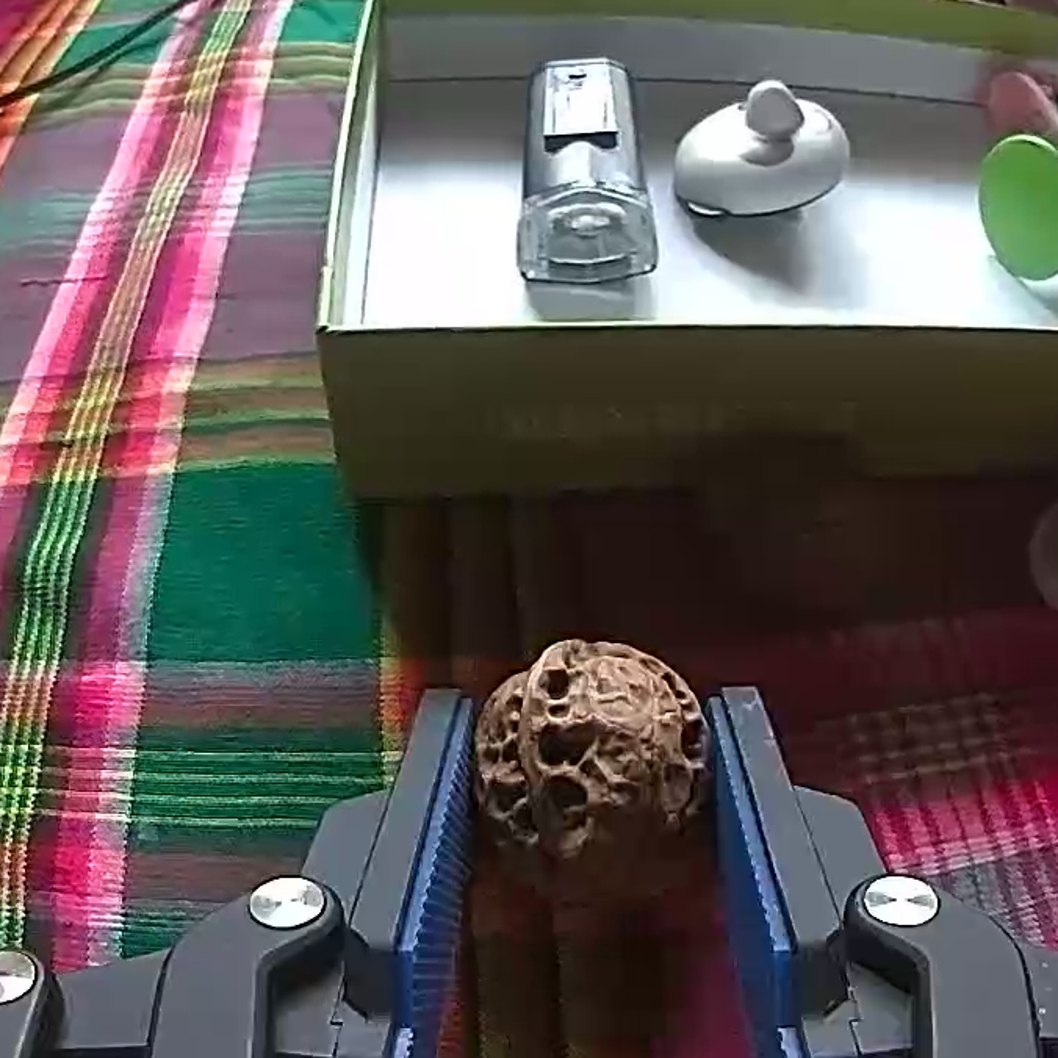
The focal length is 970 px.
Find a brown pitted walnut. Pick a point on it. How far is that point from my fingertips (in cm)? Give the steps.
Where the fingertips would meet: pixel (585, 723), depth ≈ 13.1 cm
Brown pitted walnut: pixel (592, 747), depth ≈ 10.2 cm
Ahead = object depth - fingertip depth = 10.2 - 13.1 = -2.9 cm
Right of the fingertips ≈ 0.1 cm
Down from the fingertips ≈ -0.5 cm
Straight-line distance = sqrt(ahead^2 + right^2 + down^2) = sqrt((-2.9)^2 + 0.1^2 + (-0.5)^2) = 2.9 cm
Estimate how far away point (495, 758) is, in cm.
11.1
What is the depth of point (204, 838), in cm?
11.7
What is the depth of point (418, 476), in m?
0.15
